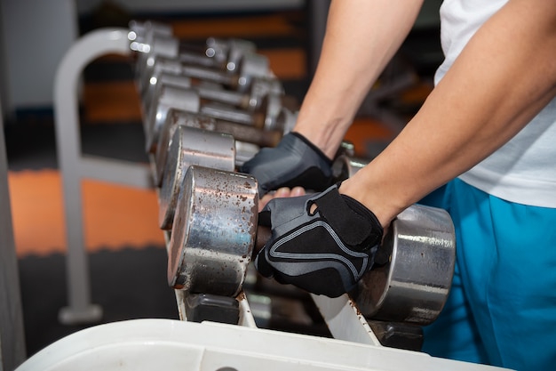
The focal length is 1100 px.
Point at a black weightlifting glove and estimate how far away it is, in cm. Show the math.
Position in the image: (319, 242)
Endpoints: (265, 245), (381, 238)
Size in the image = √((381 − 265)² + (245 − 238)²) = 116 px
True size ≈ 13.2 cm
Depth = focal length × true size ÷ size in the image = 1100 × 13.2 ÷ 116 = 125.2 cm
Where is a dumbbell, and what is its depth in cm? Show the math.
Position in the image: (237, 237)
Endpoints: (173, 224), (453, 270)
Size in the image = √((453 − 173)² + (270 − 224)²) = 284 px
True size ≈ 32.1 cm
Depth = focal length × true size ÷ size in the image = 1100 × 32.1 ÷ 284 = 124.3 cm
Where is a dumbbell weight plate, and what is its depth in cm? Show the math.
Position in the image: (213, 231)
Endpoints: (202, 292), (224, 171)
Size in the image = √((224 − 202)² + (292 − 171)²) = 123 px
True size ≈ 13.7 cm
Depth = focal length × true size ÷ size in the image = 1100 × 13.7 ÷ 123 = 122.5 cm
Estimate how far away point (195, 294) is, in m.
1.25
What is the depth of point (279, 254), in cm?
124.7
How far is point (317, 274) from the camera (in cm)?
124.3
